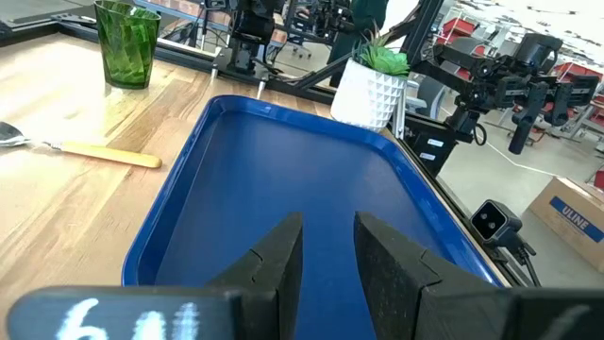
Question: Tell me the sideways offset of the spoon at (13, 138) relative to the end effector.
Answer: I'd say 30.5 cm left.

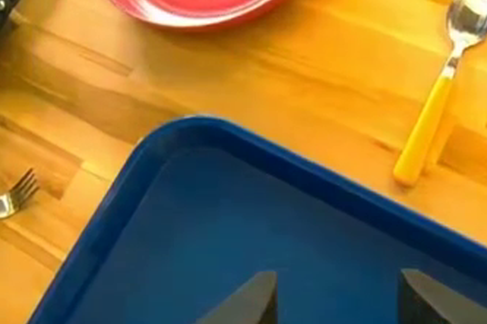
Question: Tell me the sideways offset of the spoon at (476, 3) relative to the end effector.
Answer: I'd say 13.4 cm right.

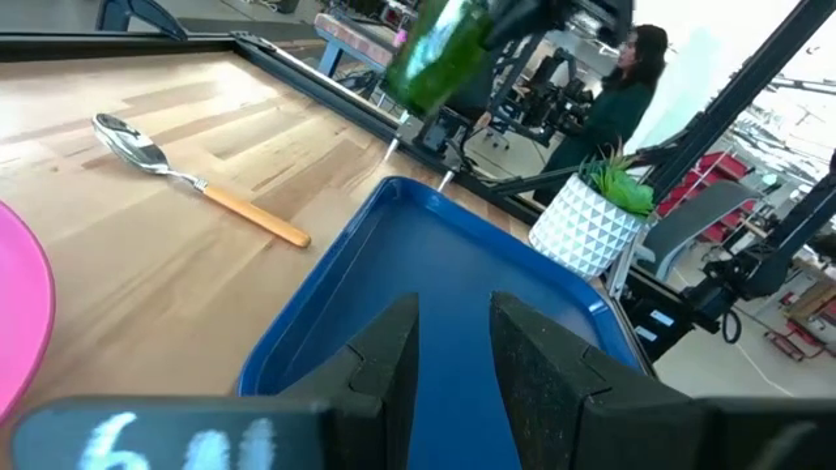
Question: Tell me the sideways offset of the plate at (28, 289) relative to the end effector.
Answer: I'd say 18.6 cm left.

